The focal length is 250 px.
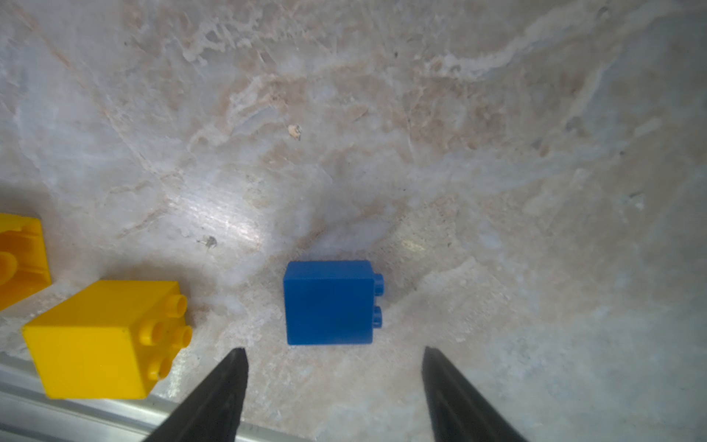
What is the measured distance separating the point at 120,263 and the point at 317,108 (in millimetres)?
112

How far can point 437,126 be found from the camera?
10.1 centimetres

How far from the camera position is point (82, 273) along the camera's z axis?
0.384 ft

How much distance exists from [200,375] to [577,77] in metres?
0.22

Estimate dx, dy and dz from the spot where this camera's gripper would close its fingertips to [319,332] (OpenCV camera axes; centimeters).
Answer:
(-0.6, -0.5, 1.4)

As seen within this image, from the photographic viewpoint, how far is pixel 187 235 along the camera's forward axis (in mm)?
112

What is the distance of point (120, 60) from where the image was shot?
0.09m

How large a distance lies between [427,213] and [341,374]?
93 mm

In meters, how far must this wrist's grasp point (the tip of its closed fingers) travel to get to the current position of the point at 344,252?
0.04

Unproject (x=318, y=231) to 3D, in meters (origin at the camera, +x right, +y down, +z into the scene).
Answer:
(-0.008, 0.004, 0.113)

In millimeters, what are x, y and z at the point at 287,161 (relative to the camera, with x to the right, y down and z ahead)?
(-20, -23, 104)

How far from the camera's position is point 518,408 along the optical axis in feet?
0.47

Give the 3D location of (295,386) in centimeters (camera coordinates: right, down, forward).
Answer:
(-2.2, 8.6, 13.7)

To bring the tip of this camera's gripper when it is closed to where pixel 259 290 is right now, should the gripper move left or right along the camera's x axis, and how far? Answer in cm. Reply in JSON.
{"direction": "left", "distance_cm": 3.6}

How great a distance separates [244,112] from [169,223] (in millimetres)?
57

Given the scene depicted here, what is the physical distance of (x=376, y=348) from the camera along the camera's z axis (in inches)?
5.14

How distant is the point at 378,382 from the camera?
0.14 metres

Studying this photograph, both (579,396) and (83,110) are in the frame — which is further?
(579,396)

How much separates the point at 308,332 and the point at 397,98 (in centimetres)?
9.8

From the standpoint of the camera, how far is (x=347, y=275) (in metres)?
0.10

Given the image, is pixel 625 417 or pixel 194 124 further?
pixel 625 417

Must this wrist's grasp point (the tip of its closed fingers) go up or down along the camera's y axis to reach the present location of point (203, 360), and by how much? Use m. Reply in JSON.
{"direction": "down", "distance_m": 0.019}

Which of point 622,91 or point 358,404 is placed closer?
point 622,91

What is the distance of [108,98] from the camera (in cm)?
9.7

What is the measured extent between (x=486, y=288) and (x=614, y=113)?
0.08 meters
